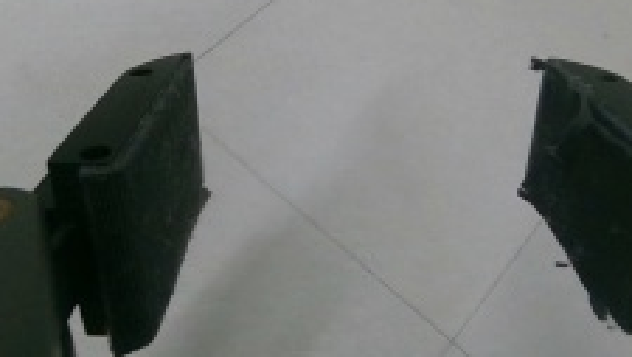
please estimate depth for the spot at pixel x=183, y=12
Depth: 6.5 in.
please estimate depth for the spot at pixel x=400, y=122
Depth: 6.1 in.
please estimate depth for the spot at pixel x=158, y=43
Depth: 6.3 in.
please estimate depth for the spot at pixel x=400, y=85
Depth: 6.3 in.
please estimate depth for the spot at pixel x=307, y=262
Depth: 5.4 in.
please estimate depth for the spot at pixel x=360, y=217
Depth: 5.6 in.
